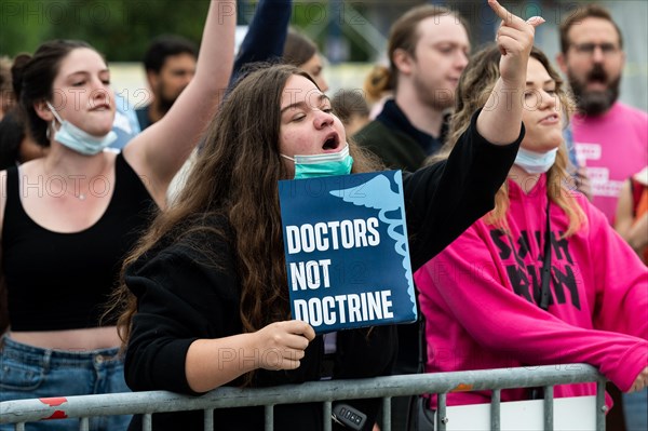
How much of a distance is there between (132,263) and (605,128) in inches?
224

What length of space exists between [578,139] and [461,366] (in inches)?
170

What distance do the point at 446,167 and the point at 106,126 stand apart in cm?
236

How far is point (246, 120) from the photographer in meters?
6.13

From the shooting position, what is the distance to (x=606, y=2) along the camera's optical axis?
39187 mm

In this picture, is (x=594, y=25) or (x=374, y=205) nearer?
(x=374, y=205)

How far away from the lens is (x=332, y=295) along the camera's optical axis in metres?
5.45

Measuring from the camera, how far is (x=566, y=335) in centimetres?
650

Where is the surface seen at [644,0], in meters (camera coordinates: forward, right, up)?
(37.62, 5.83, 3.91)

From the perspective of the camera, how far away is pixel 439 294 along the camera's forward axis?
705 cm

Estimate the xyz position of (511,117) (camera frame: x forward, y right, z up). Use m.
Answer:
(5.59, 0.51, 0.27)

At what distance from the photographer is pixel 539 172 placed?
727 centimetres

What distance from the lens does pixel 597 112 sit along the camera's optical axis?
36.8 feet

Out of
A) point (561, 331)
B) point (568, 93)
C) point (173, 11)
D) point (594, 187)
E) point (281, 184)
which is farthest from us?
point (173, 11)

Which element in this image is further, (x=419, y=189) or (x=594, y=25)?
(x=594, y=25)

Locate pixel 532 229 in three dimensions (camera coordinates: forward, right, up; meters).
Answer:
(7.18, 0.73, -0.05)

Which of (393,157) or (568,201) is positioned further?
(393,157)

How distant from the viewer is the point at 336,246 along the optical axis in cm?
552

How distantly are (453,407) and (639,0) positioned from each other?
32.6m

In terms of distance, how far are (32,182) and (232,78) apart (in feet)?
3.66

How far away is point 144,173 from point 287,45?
8.55ft

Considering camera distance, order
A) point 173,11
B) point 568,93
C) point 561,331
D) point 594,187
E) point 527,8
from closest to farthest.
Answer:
point 561,331
point 568,93
point 594,187
point 527,8
point 173,11

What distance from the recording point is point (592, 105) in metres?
11.1
